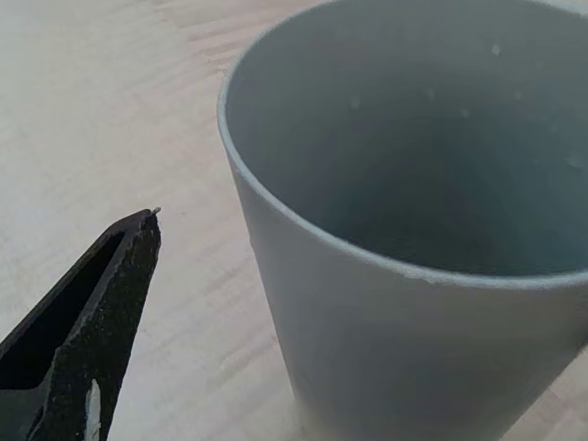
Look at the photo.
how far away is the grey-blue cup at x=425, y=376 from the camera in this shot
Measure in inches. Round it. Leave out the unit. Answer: 3
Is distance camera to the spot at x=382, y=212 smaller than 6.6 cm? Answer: no
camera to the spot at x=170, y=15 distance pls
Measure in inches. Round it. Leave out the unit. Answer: 14
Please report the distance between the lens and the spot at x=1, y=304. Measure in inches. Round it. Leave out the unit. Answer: 8
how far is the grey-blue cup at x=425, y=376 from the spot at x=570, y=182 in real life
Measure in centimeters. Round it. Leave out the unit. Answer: 6
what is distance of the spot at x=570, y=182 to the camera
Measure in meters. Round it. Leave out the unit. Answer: 0.11
